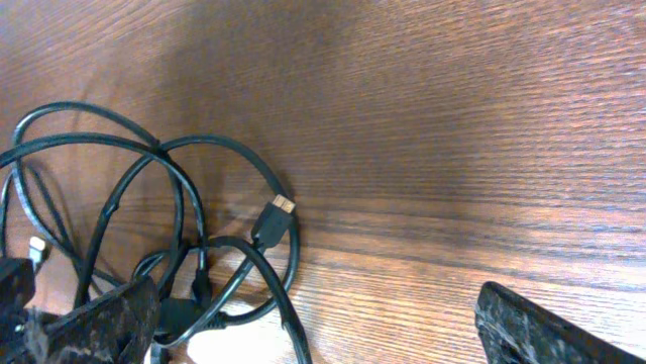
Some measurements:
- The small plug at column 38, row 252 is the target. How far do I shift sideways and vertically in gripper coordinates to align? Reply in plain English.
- In the gripper frame, pointing the fingers straight at the small plug at column 38, row 252 calls for a shift of 30.7 cm left and 14.5 cm down.
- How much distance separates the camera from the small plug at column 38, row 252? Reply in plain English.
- The small plug at column 38, row 252 sits 35.2 cm from the camera.
